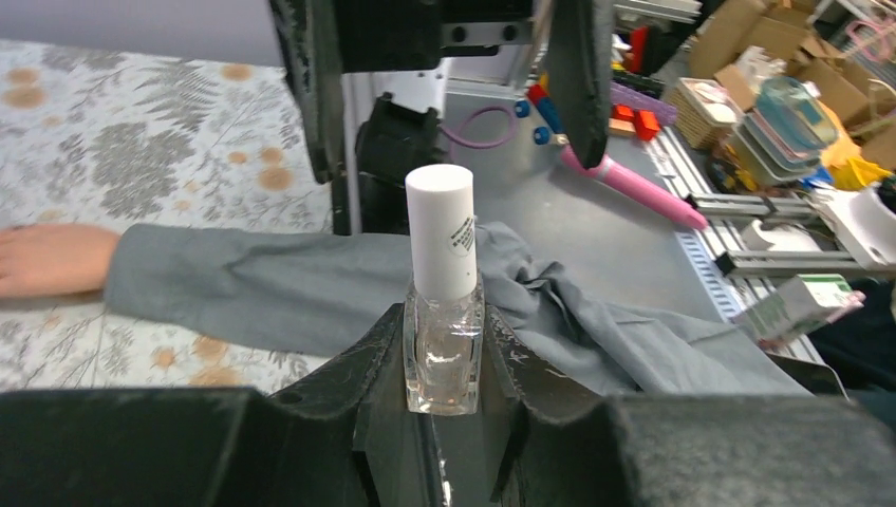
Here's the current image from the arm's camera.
The distance between the lens and the grey sleeve @ [268, 290] is 422 millimetres.
The distance between the lens and the white cap is 99 millimetres.
The distance between the lens and the bottle is 112 millimetres.
Physically, the white cap is about 32 millimetres in length.
A gripper closing on the bottle needs an opening of about 19 millimetres.
